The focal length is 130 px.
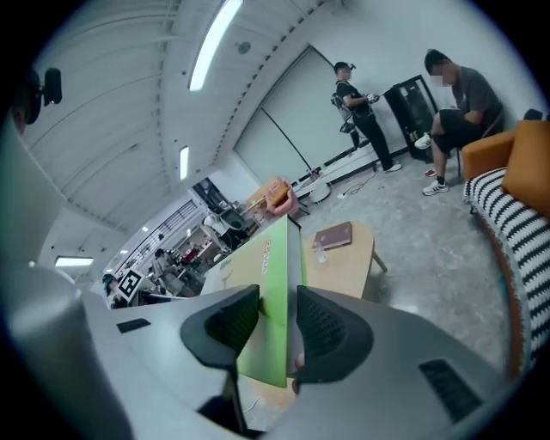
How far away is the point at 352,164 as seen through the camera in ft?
7.72

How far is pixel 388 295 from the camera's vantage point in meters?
0.67

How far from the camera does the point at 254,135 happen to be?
3.33 m

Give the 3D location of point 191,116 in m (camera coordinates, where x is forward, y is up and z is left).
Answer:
(1.827, 2.057, 1.666)

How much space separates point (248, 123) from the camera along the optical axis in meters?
3.14

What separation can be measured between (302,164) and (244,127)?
1.98m

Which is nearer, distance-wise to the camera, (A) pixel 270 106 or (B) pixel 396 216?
(B) pixel 396 216

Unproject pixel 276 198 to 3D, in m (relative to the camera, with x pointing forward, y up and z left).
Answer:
(2.732, 0.515, 0.017)

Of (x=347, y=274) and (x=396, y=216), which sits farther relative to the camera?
(x=396, y=216)

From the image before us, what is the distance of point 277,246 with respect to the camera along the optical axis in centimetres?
12.5

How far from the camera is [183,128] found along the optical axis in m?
1.95

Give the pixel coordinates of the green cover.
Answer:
[274, 283]

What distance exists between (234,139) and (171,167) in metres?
2.00

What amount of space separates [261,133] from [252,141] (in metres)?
0.46

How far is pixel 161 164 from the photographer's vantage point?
2.24 meters

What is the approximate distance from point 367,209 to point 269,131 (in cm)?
306.2

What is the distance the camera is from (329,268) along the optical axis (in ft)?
2.02

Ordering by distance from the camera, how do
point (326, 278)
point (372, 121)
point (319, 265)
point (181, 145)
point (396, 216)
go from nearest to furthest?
point (326, 278)
point (319, 265)
point (396, 216)
point (372, 121)
point (181, 145)
